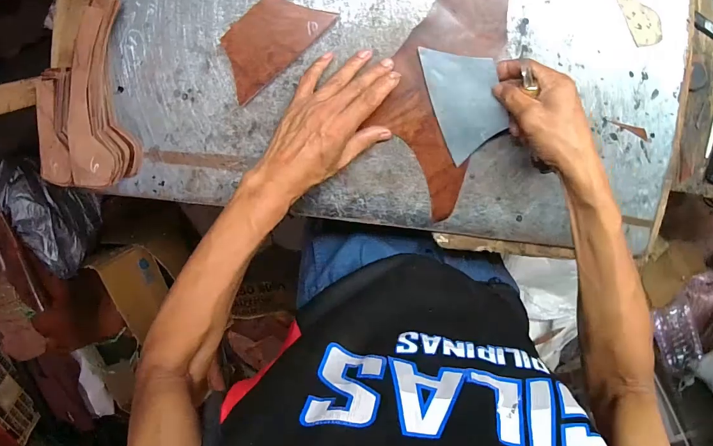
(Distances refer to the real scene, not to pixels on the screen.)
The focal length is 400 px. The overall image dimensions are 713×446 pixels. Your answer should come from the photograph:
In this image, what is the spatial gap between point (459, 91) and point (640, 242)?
31.6 centimetres

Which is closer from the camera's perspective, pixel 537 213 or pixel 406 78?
pixel 406 78

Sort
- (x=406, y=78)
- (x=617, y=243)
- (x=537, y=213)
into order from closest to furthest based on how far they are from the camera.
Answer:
(x=617, y=243)
(x=406, y=78)
(x=537, y=213)

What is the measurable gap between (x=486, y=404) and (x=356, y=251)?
1.048 ft

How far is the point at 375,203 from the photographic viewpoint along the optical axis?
43.8 cm

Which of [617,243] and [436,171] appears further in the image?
[436,171]

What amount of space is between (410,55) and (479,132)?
108 mm

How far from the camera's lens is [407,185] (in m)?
0.431

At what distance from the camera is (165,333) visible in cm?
32.3

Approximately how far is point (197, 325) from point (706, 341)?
73.82 inches

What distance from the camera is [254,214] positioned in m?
0.352

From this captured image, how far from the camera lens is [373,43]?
37.6cm

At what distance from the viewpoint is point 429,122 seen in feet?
1.317

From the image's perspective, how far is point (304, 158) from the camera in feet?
1.172

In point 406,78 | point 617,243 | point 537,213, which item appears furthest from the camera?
point 537,213

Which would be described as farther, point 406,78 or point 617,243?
point 406,78

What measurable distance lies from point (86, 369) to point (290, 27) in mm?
1558

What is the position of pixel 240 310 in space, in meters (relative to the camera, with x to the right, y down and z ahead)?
(-0.380, 0.279, 1.218)

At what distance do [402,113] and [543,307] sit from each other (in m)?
0.696

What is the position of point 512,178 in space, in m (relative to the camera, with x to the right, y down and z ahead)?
(0.175, -0.051, 0.419)

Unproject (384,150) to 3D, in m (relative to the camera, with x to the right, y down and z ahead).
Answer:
(0.030, -0.078, 0.420)

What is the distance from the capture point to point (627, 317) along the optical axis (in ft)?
0.976

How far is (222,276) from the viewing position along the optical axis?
34.5 centimetres
